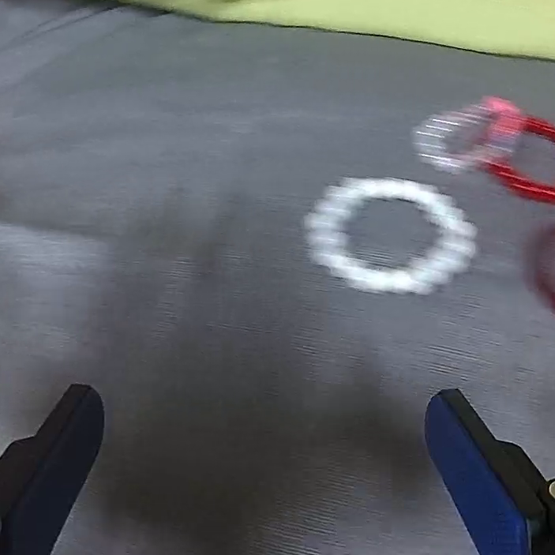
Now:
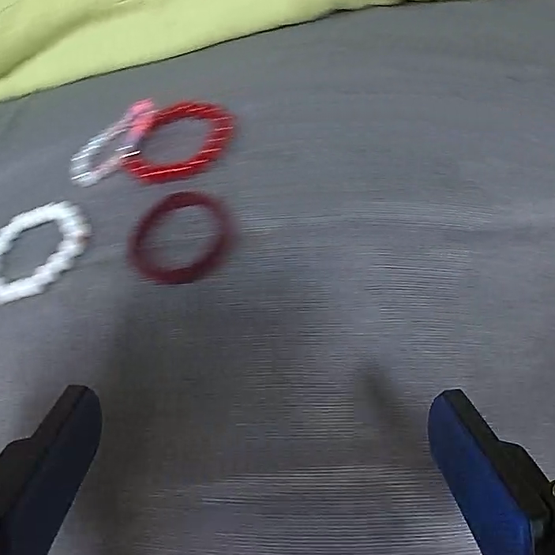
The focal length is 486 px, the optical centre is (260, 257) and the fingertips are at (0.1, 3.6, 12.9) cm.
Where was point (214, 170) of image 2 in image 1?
out of view
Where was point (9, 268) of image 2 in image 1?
[361, 245]
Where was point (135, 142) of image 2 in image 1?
[505, 144]
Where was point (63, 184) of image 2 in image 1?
[408, 159]
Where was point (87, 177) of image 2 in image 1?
[445, 162]
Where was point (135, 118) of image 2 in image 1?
[494, 115]
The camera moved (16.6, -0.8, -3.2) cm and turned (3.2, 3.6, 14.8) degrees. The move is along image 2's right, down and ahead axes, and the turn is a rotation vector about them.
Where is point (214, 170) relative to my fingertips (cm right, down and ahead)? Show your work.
Same point in image 1: out of view, so can't triangulate
Depth by eye ≈ 25.3 cm
Right of the camera = (x − centre x) × depth / focal length = (214 − 260) × 25.3 / 486 = -2.4 cm
Down from the camera = (y − centre y) × depth / focal length = (170 − 257) × 25.3 / 486 = -4.5 cm
From the fingertips = (right, down, depth) − fingertips = (-2.4, -4.5, 25.3) − (0.1, 3.6, 12.9) = (-2.5, -8.1, 12.4) cm
Is that point where the fingertips would close? no
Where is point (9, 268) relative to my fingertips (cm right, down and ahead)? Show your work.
Same point in image 1: (361, 245)
Lens distortion: too large to triangulate
Depth by eye ≈ 24.6 cm
Right of the camera ≈ -14.1 cm
Down from the camera ≈ 0.6 cm
From the fingertips = (right, down, depth) − fingertips = (-14.1, 0.6, 24.6) − (0.1, 3.6, 12.9) = (-14.2, -3.0, 11.7) cm
Is that point where the fingertips would close? no
